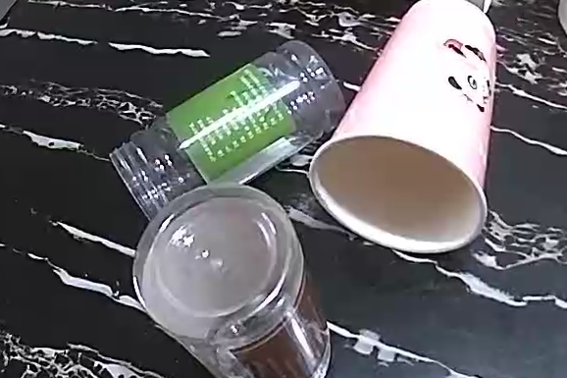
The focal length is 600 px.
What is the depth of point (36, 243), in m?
0.377
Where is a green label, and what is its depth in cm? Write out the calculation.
Pixel: (239, 115)
Endpoints: (184, 151), (289, 86)
Size in pixels = √((289 − 184)² + (151 − 86)²) = 123 px
Real size ≈ 6.7 cm
Distance from the camera = focal length × real size ÷ size in pixels = 600 × 6.7 ÷ 123 = 32.7 cm
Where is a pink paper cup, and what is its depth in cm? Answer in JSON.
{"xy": [403, 169], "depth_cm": 31.2}
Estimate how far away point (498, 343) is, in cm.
29.4
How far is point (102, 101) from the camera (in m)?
0.424
